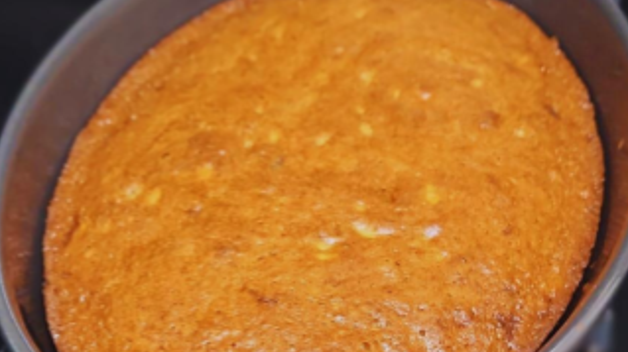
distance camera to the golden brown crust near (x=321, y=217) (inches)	23.5
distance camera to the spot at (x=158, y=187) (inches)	24.4
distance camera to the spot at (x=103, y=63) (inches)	26.1
